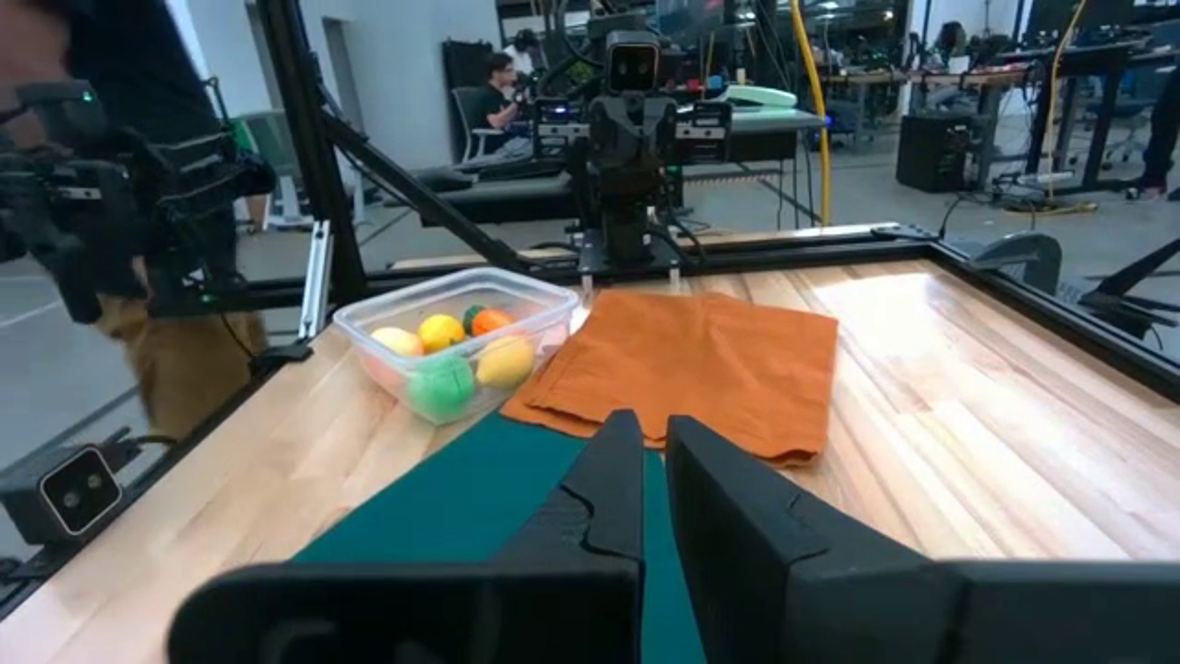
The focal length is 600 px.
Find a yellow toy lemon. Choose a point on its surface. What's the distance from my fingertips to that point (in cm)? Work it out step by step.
Where the fingertips would meet: at (643, 438), depth ≈ 10.9 cm
Yellow toy lemon: at (506, 358), depth ≈ 48.3 cm
Ahead = object depth - fingertip depth = 48.3 - 10.9 = 37.4 cm
Right of the fingertips ≈ -7.4 cm
Down from the fingertips ≈ -0.1 cm
Distance = √(ahead² + right² + down²) = √(37.4² + (-7.4)² + (-0.1)²) = 38.1 cm
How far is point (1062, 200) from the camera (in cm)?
371.2
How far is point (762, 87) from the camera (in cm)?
108.0
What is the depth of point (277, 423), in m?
0.498
